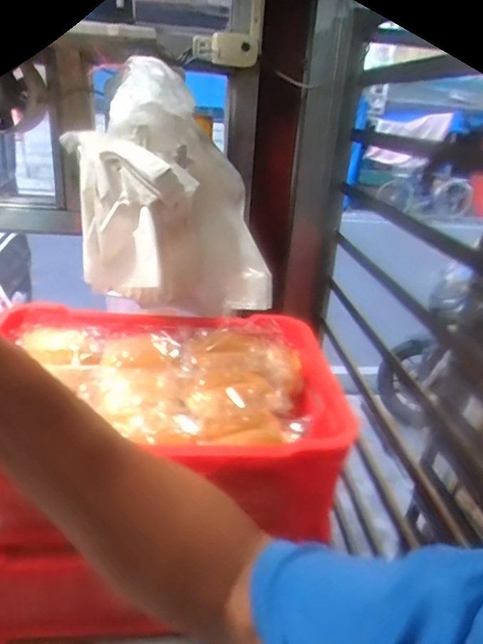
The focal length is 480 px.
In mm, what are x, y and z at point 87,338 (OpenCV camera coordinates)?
(-259, 28, 805)

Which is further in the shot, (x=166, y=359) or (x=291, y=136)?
(x=291, y=136)

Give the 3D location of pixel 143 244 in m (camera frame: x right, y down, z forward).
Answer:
(-0.157, -0.124, 0.768)

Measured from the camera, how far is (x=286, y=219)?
1099mm

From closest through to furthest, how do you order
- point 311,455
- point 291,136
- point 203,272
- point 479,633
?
1. point 479,633
2. point 311,455
3. point 203,272
4. point 291,136

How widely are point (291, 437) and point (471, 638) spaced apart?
0.43m

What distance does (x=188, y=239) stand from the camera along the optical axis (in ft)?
2.80

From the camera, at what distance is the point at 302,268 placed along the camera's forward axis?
1.10m

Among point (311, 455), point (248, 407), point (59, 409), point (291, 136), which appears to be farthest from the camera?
point (291, 136)

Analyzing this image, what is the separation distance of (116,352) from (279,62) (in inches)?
26.81

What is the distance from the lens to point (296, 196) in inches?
42.15

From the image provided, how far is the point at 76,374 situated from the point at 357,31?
77.1 cm

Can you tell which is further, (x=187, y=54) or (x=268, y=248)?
(x=268, y=248)

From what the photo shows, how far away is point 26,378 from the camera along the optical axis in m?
0.28

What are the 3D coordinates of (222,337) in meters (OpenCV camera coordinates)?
(-0.032, 0.026, 0.825)

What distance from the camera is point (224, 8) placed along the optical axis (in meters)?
0.91

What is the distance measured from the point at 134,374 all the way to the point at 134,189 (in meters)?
0.28

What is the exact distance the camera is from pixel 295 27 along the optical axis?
0.94 metres

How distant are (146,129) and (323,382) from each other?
1.612 feet

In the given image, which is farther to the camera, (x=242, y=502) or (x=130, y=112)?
(x=130, y=112)

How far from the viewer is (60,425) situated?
0.29 metres

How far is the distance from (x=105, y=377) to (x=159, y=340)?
0.376 feet

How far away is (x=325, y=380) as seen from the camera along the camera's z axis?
77.4cm
